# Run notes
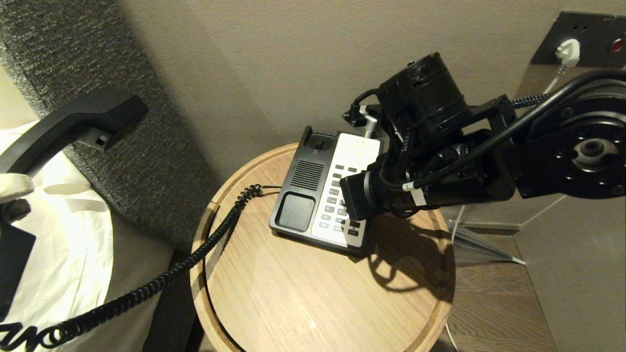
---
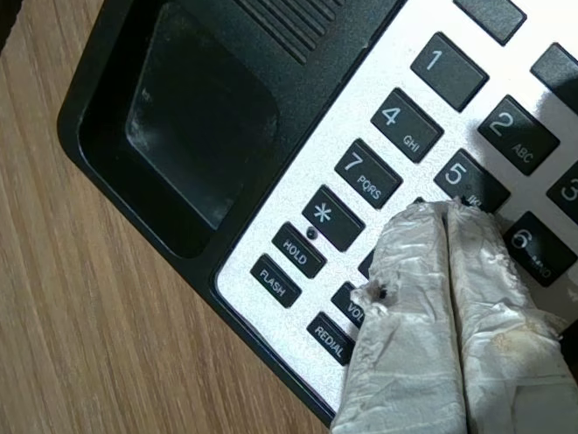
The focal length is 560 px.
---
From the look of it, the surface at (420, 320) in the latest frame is 8.8 centimetres from the camera.
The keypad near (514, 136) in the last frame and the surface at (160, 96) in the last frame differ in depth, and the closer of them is the keypad near (514, 136) in the last frame.
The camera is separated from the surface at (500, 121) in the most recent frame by 11.7 centimetres.
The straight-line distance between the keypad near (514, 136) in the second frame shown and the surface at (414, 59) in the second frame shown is 2.8 centimetres.
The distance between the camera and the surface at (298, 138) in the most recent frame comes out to 14.6 centimetres.
